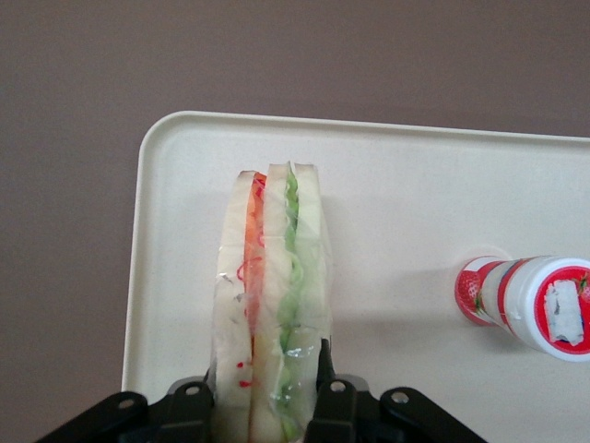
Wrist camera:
- Straight-line distance, the point at (339, 116) to the point at (32, 162) in cm?
- 22.7 cm.
- Find the distance between the point at (55, 341) and the camera. (Unit: cm)
- 25.1 cm.
- Which of the point at (480, 187) and the point at (240, 198) is the camera farther from?
- The point at (480, 187).
- What's the range from the camera to the point at (536, 402) in cm?
- 26.6 cm.
- Estimate how far from the lens the point at (431, 302) is. (Unit: cm)
- 26.4 cm.
- camera to the point at (32, 162) distance pls
(Unit: cm)
- 25.8 cm.
- Find the distance between the point at (339, 116) and the camera. (Unit: cm)
- 27.1 cm.
- How far is it from the point at (480, 187) over to the point at (55, 341) in cm?
- 33.1 cm.
